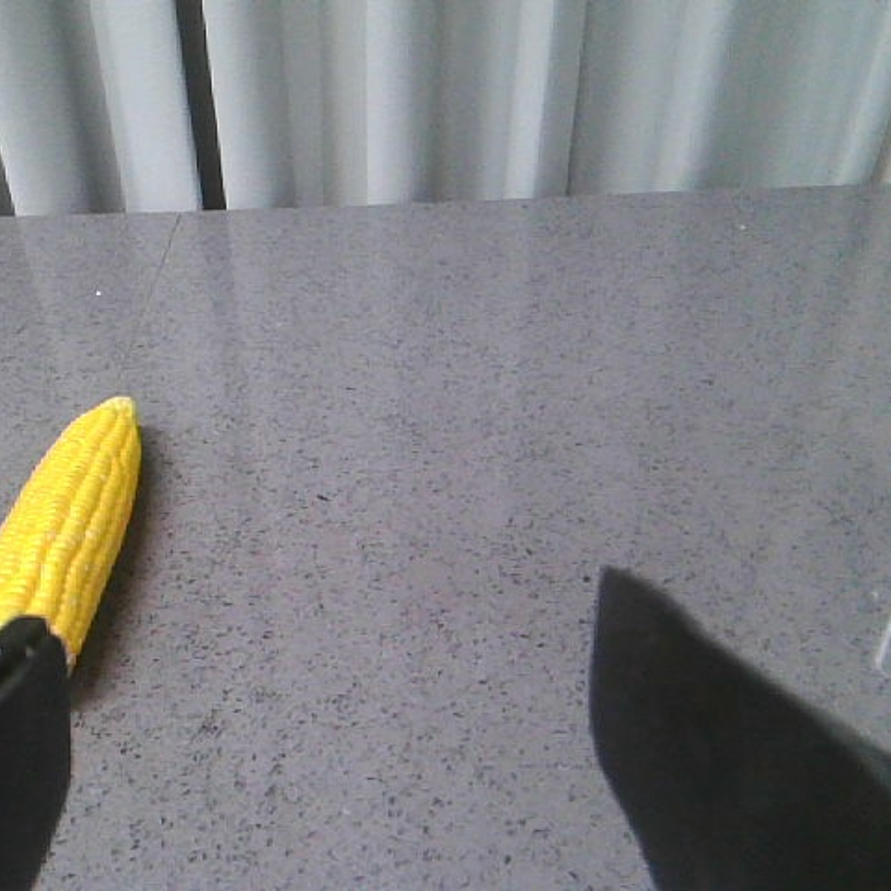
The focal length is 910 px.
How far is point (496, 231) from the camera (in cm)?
67.9
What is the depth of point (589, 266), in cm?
62.7
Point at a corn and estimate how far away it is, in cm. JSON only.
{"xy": [45, 567], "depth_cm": 34.2}
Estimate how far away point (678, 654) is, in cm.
9.6
